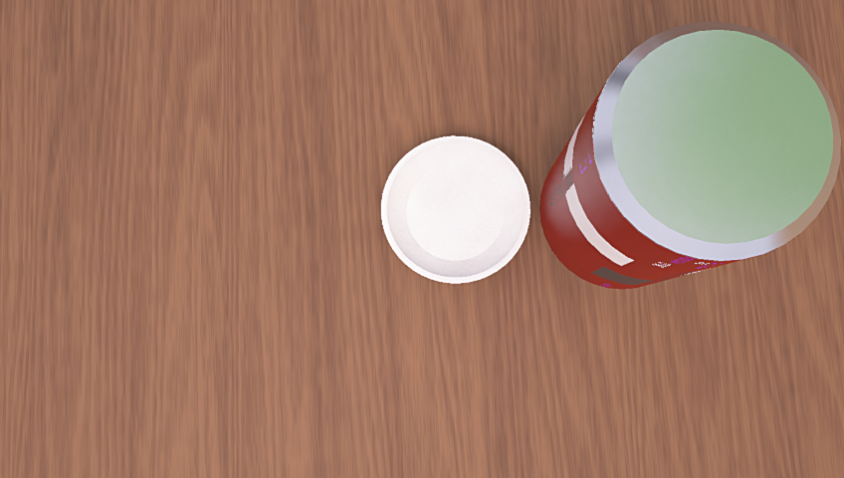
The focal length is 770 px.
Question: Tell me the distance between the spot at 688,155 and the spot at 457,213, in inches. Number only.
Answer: 5.2

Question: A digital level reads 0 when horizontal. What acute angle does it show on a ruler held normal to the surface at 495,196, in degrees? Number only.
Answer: 89

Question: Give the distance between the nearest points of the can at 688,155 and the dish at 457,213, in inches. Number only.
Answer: 0.2

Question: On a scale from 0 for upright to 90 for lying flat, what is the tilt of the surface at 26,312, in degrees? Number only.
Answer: 90

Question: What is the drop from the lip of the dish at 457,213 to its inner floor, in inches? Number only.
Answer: 0.3

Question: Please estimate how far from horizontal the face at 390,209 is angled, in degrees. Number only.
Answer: 50

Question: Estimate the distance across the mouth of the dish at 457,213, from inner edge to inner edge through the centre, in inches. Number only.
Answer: 2.2

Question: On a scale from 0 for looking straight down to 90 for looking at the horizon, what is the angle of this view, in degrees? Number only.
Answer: 8

